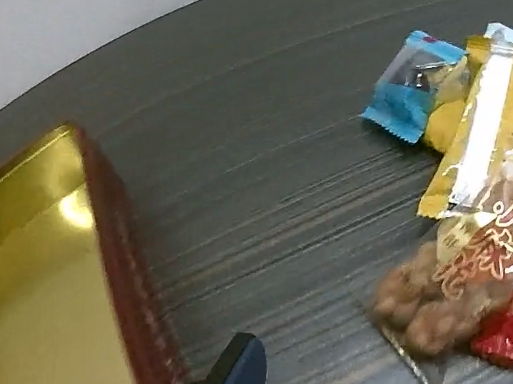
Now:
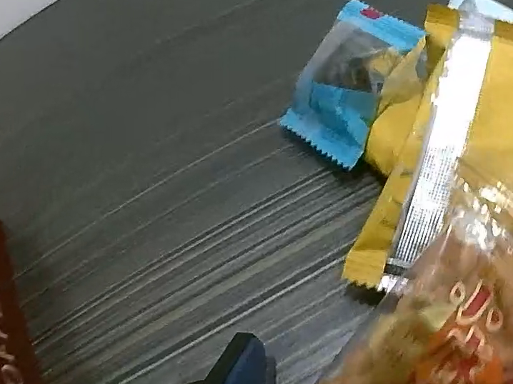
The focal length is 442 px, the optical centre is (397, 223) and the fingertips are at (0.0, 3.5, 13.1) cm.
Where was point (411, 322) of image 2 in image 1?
[465, 220]
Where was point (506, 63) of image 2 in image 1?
out of view
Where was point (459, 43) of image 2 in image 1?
[490, 61]
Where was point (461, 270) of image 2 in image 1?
[502, 195]
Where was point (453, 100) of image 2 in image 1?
[486, 96]
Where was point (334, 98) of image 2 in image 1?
[404, 94]
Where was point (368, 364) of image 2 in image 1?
[429, 249]
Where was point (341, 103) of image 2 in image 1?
[408, 98]
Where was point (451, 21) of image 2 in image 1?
[484, 46]
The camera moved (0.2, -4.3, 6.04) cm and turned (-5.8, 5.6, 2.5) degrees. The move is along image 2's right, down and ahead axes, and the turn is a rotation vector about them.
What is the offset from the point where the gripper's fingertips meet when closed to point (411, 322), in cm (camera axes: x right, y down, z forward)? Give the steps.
Match in image 1: (465, 220)
Lens distortion: small
With the camera's turn undone = (465, 220) rotated by (5.8, -5.6, -2.5) degrees = (420, 173)
Disparity in y = 173 - 322 = -149 px
Pixels from centre = 173 - 223 = -50 px
Depth = (focal length * move down - pixels from centre * move ahead) / disparity = (442 * (-4.3) - (-50) * 6.04) / (-149) = (-1900.6 - (-302)) / (-149) = -1598.6 / (-149) = 10.7 cm
Right of the camera = (x - centre x) * depth / focal length = (411 - 397) * 10.7 / 442 = 0.3 cm
Down from the camera = (y - centre y) * depth / focal length = (322 - 223) * 10.7 / 442 = 2.4 cm
Offset = (right, down, depth) - fingertips = (0.3, 2.4, 10.7) - (0.0, 3.5, 13.1) = (0.3, -1.1, -2.4) cm
Is that point where the fingertips would close? maybe
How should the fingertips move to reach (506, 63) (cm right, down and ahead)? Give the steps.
Match in image 1: out of view, so can't triangulate
Depth by eye: about 13.0 cm
Right of the camera: about 3.5 cm
Down from the camera: about -5.1 cm
Offset = (right, down, depth) - fingertips = (3.5, -5.1, 13.0) - (0.0, 3.5, 13.1) = (3.5, -8.6, -0.1) cm
Is that point where the fingertips would close? no
